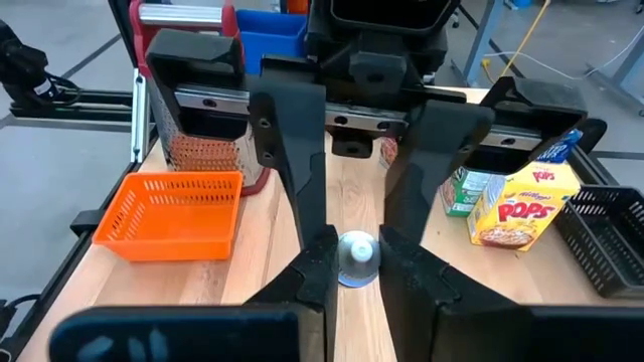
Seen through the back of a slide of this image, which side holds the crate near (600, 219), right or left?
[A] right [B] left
[B]
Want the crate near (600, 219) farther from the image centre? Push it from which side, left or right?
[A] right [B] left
[B]
